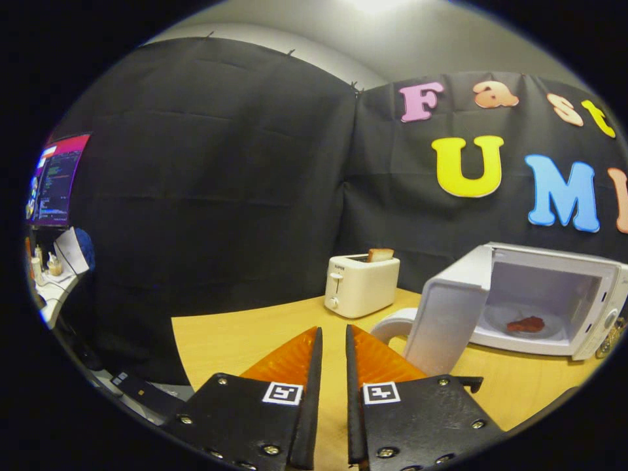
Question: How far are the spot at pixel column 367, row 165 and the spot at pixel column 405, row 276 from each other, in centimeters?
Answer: Approximately 60.8 cm.

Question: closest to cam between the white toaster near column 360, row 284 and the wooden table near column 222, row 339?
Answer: Going with the wooden table.

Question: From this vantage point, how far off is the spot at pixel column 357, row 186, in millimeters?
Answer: I'd say 986 mm.

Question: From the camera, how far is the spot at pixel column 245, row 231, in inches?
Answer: Its depth is about 30.5 in.

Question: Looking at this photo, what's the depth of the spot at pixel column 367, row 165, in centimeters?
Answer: Maybe 95.4 cm.

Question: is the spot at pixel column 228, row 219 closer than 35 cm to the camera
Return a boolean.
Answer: False

